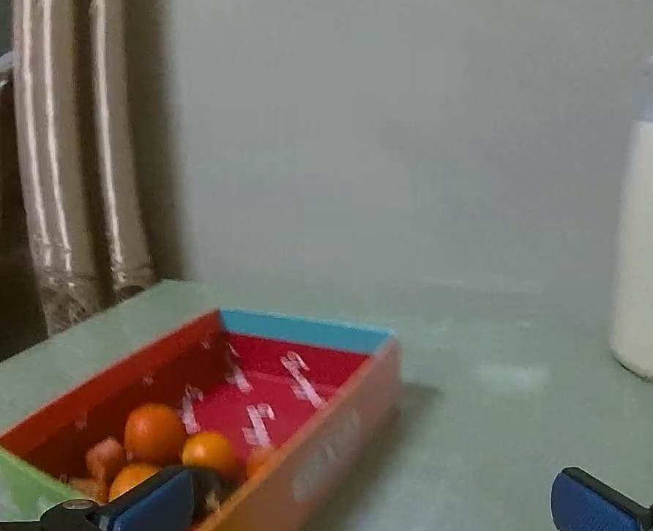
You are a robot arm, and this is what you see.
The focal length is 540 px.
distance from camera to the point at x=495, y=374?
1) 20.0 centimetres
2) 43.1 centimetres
2) 43.1 centimetres
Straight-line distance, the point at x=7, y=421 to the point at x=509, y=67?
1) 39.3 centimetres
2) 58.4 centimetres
2) 58.4 centimetres
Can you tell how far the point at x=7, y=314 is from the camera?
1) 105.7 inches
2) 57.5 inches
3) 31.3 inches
3) 31.3 inches
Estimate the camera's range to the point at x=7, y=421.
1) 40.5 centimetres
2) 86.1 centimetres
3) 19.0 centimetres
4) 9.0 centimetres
1) 40.5 centimetres
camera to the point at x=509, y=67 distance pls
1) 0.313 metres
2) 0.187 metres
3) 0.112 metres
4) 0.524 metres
4) 0.524 metres
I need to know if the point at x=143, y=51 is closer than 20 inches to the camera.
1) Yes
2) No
2) No
